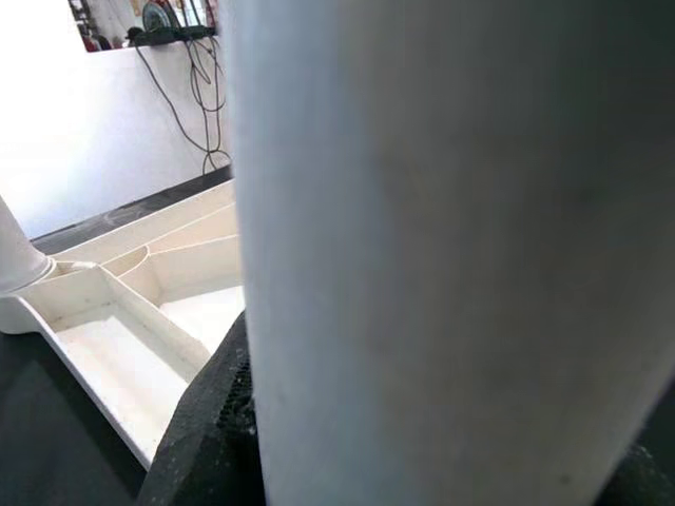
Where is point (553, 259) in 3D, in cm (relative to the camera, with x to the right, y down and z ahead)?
(2.5, 0.2, 4.8)

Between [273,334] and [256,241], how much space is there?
0.013 meters

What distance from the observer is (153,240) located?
0.350 meters

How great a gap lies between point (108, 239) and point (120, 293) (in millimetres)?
65

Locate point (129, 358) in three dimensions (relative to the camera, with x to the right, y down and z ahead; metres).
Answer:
(-0.129, 0.070, 0.265)

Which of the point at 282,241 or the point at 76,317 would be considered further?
the point at 76,317

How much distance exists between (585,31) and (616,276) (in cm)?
2.7

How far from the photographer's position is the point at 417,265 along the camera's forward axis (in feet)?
0.162

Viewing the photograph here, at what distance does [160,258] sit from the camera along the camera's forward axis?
327mm

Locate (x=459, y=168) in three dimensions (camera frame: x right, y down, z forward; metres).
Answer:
(0.013, -0.008, 0.046)

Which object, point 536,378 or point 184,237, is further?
point 184,237

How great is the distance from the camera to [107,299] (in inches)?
12.68

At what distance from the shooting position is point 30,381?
25.6 centimetres

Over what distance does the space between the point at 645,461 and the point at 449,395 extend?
3.5 cm

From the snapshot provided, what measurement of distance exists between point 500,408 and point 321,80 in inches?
1.82

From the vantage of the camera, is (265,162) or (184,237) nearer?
(265,162)

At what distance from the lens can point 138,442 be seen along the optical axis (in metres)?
0.196

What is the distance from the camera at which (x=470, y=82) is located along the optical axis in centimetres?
4.3

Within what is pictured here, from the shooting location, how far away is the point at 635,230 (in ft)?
0.153

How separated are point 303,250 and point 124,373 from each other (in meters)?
0.248

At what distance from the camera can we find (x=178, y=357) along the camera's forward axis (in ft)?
0.852
